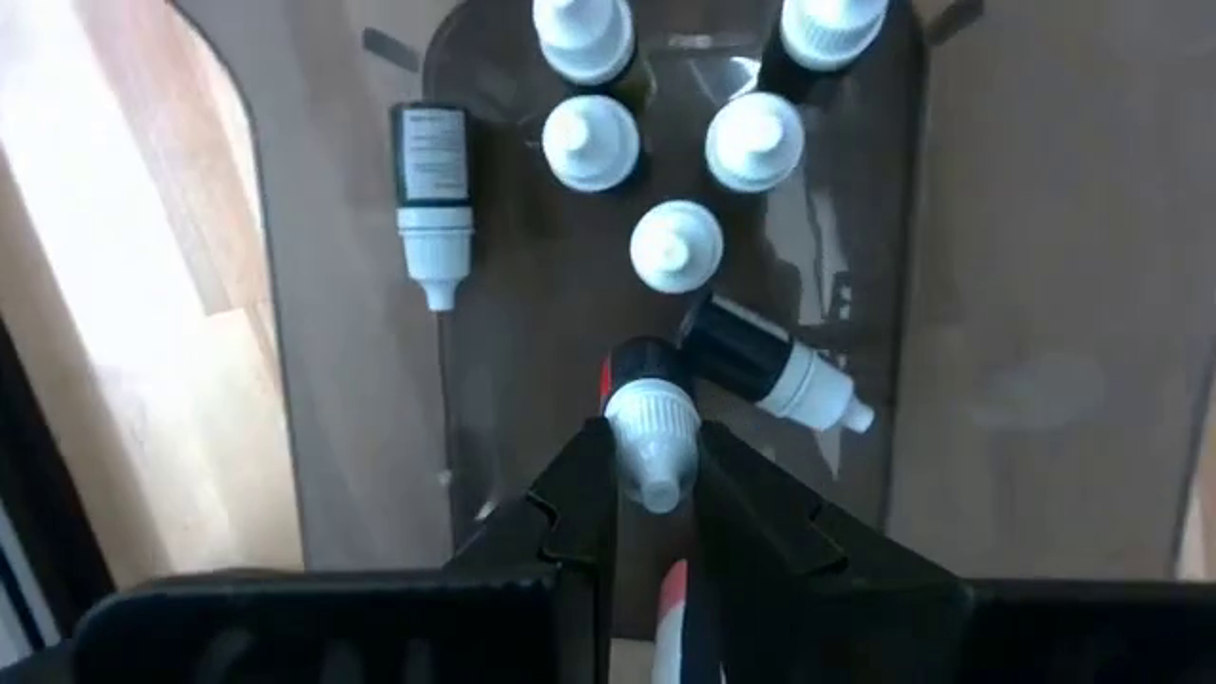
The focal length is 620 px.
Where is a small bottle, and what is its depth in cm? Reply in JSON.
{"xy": [741, 350], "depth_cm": 13.5}
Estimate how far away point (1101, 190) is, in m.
0.140
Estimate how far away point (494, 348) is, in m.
0.170
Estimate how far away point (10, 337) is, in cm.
19.4
